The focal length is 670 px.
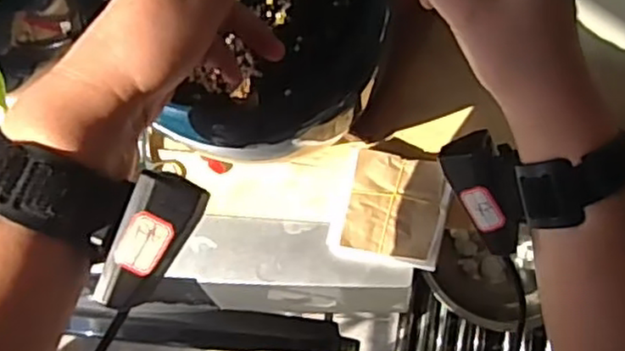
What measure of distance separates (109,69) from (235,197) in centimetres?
29.3

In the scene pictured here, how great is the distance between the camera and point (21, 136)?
0.322m

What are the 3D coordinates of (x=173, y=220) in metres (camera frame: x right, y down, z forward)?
(-0.066, 0.022, 0.337)

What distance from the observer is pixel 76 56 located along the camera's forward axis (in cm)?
33.5

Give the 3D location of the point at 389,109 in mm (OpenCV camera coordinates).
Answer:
(69, -58, 591)

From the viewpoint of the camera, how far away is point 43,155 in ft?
1.042

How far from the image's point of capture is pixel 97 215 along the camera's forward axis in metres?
0.338

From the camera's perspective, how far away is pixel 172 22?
330 millimetres

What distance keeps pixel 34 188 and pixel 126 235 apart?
0.045 metres

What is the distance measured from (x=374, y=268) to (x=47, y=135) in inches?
13.05

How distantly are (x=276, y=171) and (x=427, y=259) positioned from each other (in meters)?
0.157

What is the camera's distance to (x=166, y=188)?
0.336 metres

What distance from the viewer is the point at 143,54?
0.329 metres

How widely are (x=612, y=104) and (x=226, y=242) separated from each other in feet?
1.680

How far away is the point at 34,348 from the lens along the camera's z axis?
0.338 m

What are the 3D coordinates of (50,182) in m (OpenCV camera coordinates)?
(-0.114, 0.004, 0.315)

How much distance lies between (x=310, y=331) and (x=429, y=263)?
0.357m

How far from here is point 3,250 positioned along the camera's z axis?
1.029ft
